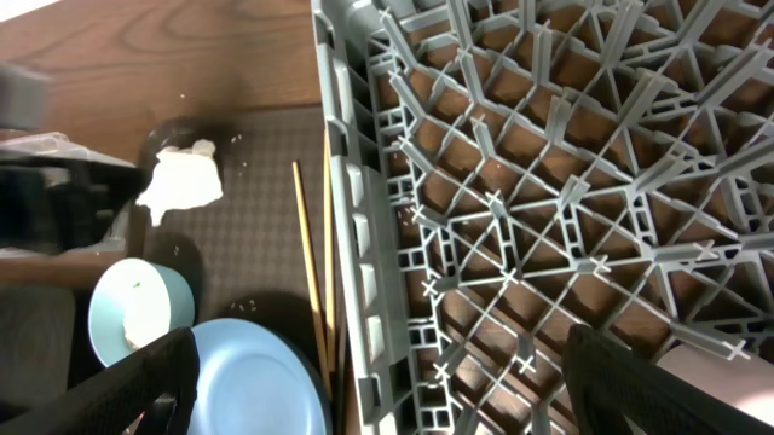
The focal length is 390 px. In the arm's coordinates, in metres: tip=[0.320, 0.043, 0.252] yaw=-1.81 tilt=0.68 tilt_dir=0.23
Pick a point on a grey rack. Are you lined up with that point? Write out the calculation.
Grey rack: at (481, 90)
Spot straight below the gripper: (487, 303)
Error right in the image ≈ 0.005 m
Error up in the image ≈ 0.175 m
Image right, in the arm's axes = (cos(yaw), sin(yaw)) = (cos(-1.81), sin(-1.81)) = (-0.237, -0.972)
Image up, in the arm's axes = (-sin(yaw), cos(yaw)) = (0.972, -0.237)
Move = error right × image right + error up × image up = 0.005 × (-0.237, -0.972) + 0.175 × (0.972, -0.237) = (0.169, -0.046) m
Target = tip + move = (0.320, 0.043) + (0.169, -0.046) = (0.489, -0.003) m
Distance to move = √(0.169² + (-0.046)²) = 0.175 m
Lined up (within 0.02 m)? 0.175 ≥ 0.02, so no
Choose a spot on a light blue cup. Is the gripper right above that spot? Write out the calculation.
Light blue cup: at (133, 272)
Spot straight below the gripper: (487, 303)
Error right in the image ≈ -0.372 m
Error up in the image ≈ 0.024 m
Image right, in the arm's axes = (cos(yaw), sin(yaw)) = (cos(-1.81), sin(-1.81)) = (-0.237, -0.972)
Image up, in the arm's axes = (-sin(yaw), cos(yaw)) = (0.972, -0.237)
Move = error right × image right + error up × image up = -0.372 × (-0.237, -0.972) + 0.024 × (0.972, -0.237) = (0.111, 0.356) m
Target = tip + move = (0.320, 0.043) + (0.111, 0.356) = (0.431, 0.399) m
Distance to move = √(0.111² + 0.356²) = 0.373 m
Lined up (within 0.02 m)? 0.373 ≥ 0.02, so no
